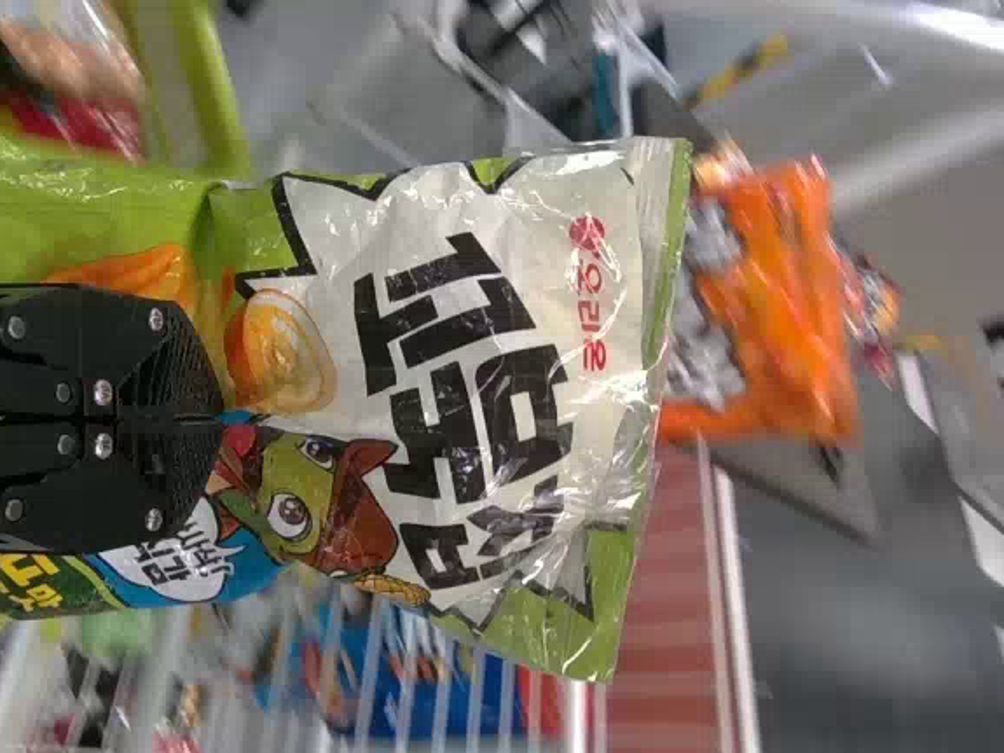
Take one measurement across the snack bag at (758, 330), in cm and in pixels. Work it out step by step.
Real size ≈ 14.9 cm
Edge pixels: (757, 433), (760, 171)
Size in the image = sqrt((760 - 757)^2 + (433 - 171)^2) = 262 px
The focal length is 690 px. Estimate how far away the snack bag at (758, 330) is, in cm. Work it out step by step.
Depth = focal length * real size / size in the image = 690 * 14.9 / 262 = 39.2 cm
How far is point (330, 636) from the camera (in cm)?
42.7
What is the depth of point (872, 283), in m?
1.359
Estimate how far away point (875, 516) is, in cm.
138.8
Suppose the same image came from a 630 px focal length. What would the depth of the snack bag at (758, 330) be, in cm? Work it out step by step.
Depth = focal length * real size / size in the image = 630 * 14.9 / 262 = 35.8 cm
